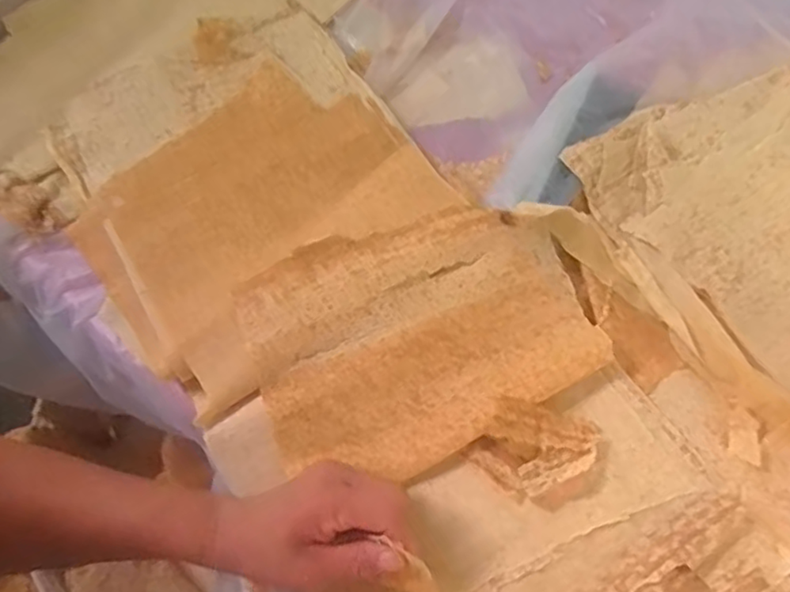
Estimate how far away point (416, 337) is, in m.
0.451
